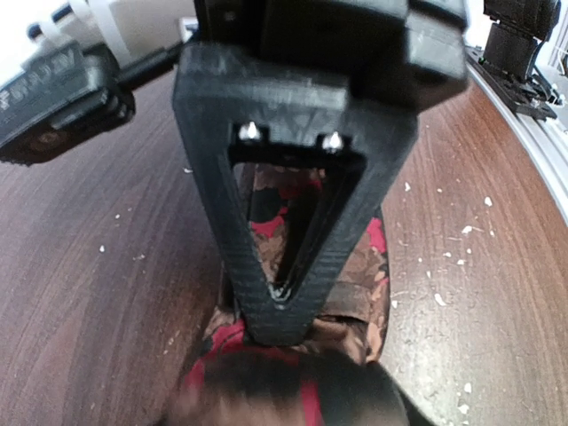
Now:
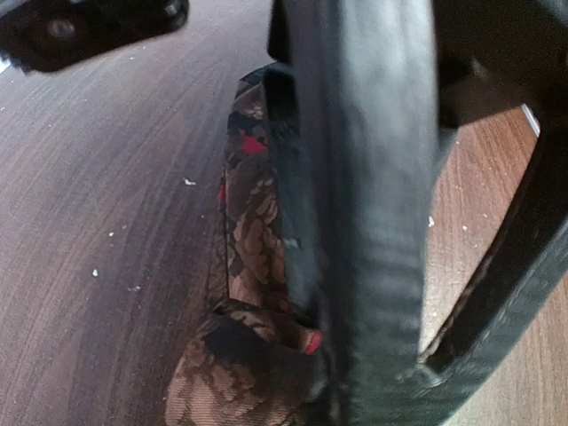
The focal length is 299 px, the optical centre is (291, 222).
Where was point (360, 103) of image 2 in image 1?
moved
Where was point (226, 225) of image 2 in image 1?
hidden
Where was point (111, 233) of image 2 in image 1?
[117, 216]
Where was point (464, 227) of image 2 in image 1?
[439, 190]
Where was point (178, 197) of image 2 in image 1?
[179, 182]
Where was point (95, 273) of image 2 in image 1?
[102, 249]
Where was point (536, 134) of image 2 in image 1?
[503, 117]
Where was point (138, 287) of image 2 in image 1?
[142, 256]
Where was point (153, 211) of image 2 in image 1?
[156, 195]
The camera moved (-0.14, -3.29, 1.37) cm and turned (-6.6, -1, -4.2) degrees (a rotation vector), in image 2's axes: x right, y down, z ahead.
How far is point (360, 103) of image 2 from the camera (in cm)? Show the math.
Same point in image 1: it moved, so can't triangulate
Estimated depth ~ 2.3 cm
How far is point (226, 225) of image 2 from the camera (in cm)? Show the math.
Same point in image 1: hidden, so can't triangulate
Estimated depth ~ 13.0 cm
